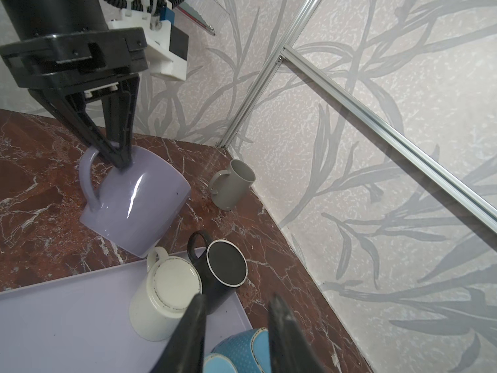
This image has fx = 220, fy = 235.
1. Which is closer to the robot gripper's fingertips: the lilac tray at (x=55, y=325), or the light blue mug at (x=244, y=347)?
light blue mug
2. Given the black mug at (x=221, y=264), is the lilac tray at (x=55, y=325) left or right of it in the image?
left
3. quick one: in the image, would the light blue mug at (x=244, y=347) go down or up to get to the black mug at (x=221, y=264)?
up
